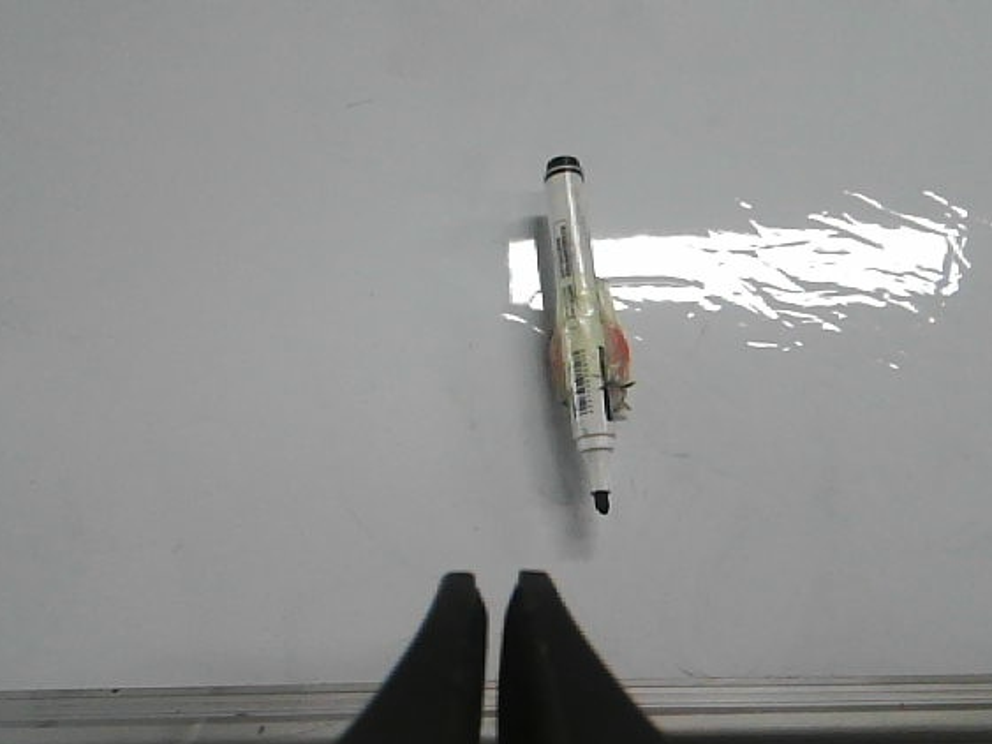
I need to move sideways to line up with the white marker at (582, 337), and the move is 3.3 cm to the right.
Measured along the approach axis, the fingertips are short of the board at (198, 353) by 21.3 cm.
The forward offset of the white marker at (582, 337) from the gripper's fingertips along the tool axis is 19.4 cm.
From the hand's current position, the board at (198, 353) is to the left.
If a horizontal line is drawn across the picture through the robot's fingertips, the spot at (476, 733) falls below it.
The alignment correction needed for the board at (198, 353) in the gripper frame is 10.8 cm to the left and 3.0 cm down.
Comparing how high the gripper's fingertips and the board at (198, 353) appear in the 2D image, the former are lower.
